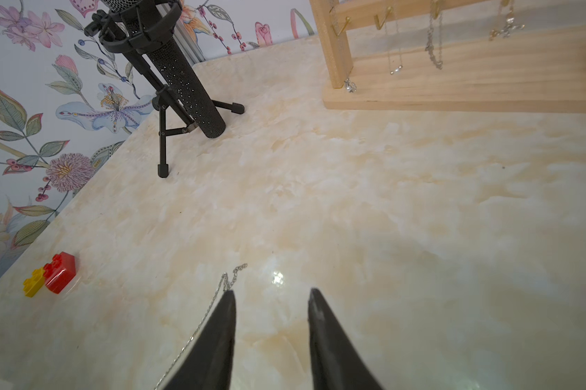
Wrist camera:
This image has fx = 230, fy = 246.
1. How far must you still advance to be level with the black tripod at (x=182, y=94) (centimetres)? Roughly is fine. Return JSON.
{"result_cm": 28}
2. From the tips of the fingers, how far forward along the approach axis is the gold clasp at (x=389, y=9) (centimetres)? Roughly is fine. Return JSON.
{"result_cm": 19}
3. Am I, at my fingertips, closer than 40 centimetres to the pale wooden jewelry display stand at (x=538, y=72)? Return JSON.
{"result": true}
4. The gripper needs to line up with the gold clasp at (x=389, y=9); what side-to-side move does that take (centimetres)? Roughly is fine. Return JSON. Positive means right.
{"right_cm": 11}
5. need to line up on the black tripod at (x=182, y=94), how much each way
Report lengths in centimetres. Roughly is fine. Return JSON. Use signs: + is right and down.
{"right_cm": -13, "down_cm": -3}
